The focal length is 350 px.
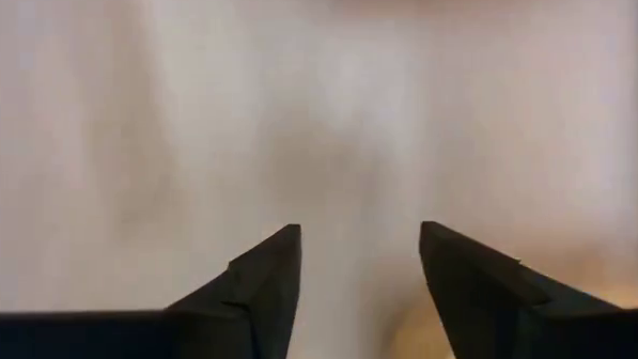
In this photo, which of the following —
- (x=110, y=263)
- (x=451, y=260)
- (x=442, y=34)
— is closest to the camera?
(x=451, y=260)

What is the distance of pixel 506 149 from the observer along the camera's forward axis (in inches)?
7.97

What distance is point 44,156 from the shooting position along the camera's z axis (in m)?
0.20

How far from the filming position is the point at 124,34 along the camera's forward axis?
18.2cm

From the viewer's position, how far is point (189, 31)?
0.18 metres

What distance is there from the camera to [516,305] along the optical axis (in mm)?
60

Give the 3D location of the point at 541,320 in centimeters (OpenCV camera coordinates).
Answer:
(3.6, 2.3, 5.5)

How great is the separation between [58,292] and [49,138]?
0.10m

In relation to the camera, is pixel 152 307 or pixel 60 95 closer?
pixel 60 95

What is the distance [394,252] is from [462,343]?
0.446ft

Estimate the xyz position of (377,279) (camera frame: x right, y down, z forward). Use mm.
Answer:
(38, 64, 219)

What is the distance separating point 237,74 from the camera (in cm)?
18.9

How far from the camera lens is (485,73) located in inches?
7.56

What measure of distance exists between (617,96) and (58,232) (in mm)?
340

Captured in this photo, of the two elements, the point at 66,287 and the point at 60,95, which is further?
the point at 66,287

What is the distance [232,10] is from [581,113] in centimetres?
20.8

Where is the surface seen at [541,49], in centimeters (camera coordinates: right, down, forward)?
(12.6, -7.3, 18.9)

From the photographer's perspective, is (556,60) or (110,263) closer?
(556,60)

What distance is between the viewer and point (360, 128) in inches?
7.77

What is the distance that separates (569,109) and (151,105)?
0.24 metres

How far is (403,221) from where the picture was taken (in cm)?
21.1

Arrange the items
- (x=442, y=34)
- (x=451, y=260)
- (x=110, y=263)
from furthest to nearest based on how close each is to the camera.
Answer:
(x=110, y=263) → (x=442, y=34) → (x=451, y=260)

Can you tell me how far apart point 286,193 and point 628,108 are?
0.689 feet
